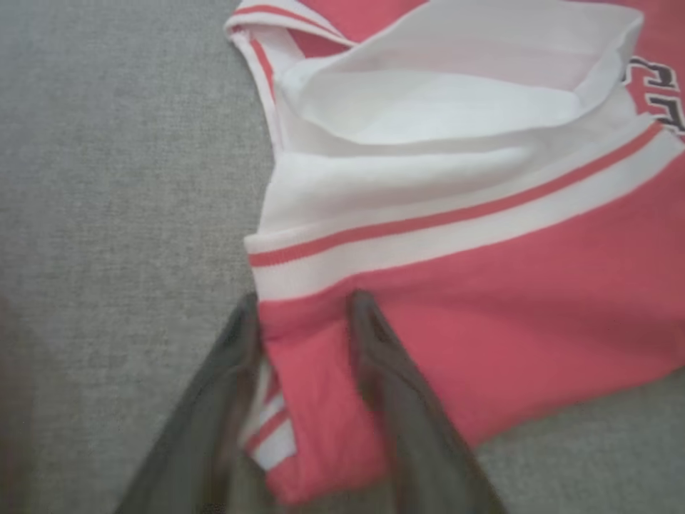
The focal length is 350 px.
Looking through the camera, the spot at pixel (673, 457) is about 10.1 cm away.
The camera is separated from the spot at pixel (653, 230) by 12.1 cm.
The spot at pixel (135, 460) and the spot at pixel (74, 104) sit about 11.9 cm from each other.
The z-distance from the camera to the spot at pixel (74, 104) is 11.4 cm.
Along the camera's viewing axis, the spot at pixel (559, 188) is 12.3 cm out.
From where the picture was taken, the spot at pixel (43, 143) is about 10.4 cm away.
From the lens, the spot at pixel (145, 385) is about 8.1 cm away.
Between the spot at pixel (145, 385) and the spot at pixel (673, 457), the distance is 14.8 cm.
